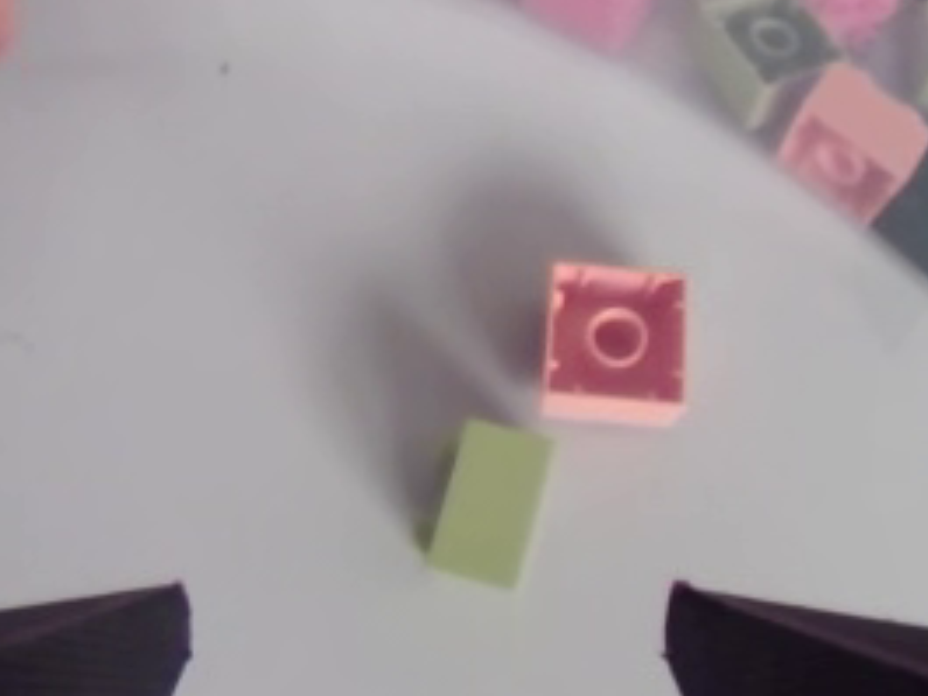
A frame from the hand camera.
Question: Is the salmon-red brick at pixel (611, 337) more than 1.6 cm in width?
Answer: Yes.

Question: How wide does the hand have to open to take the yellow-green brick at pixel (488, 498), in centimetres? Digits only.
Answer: 1.8

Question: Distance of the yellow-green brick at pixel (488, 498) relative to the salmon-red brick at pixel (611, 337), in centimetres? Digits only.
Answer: 4.8

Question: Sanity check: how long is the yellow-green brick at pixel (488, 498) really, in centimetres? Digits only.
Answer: 3.1

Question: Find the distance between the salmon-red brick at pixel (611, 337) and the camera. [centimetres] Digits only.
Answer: 17.4

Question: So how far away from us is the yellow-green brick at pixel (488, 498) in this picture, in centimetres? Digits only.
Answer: 15.4

